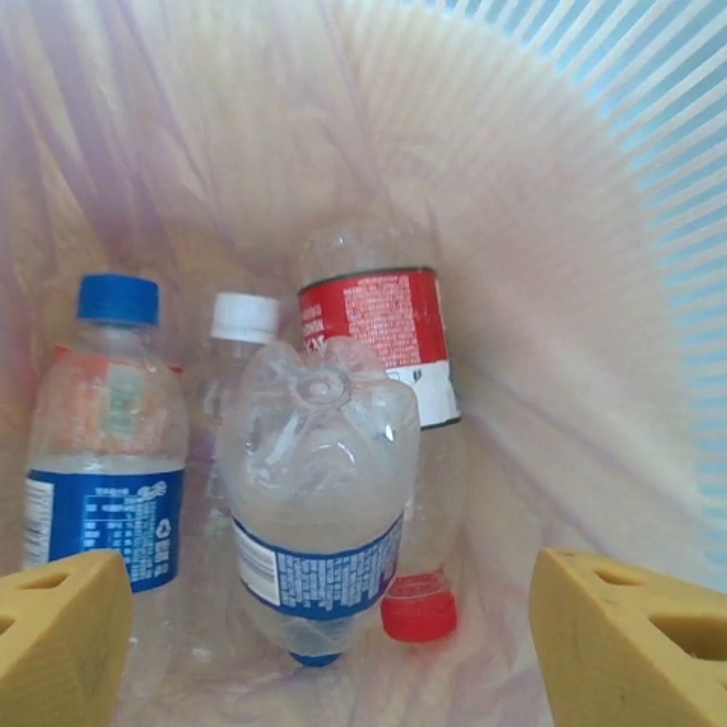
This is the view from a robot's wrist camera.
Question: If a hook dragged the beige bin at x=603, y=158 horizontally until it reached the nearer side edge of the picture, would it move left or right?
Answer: Right

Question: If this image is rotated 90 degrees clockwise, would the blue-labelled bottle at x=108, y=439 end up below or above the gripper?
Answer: Above

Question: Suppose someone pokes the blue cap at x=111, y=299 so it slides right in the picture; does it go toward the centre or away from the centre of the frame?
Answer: Toward the centre

